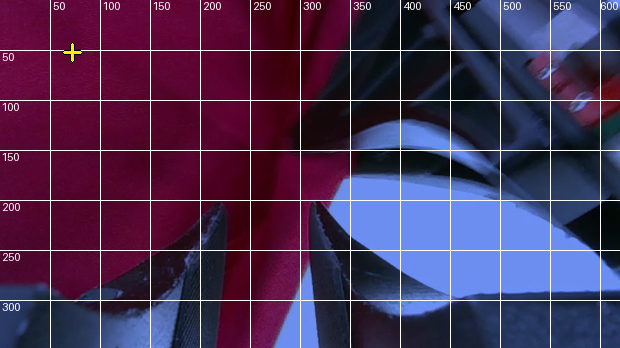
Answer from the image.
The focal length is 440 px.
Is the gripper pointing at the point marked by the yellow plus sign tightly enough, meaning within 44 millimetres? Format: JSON {"answer": false}
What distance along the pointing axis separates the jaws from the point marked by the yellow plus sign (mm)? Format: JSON {"answer_mm": 38}
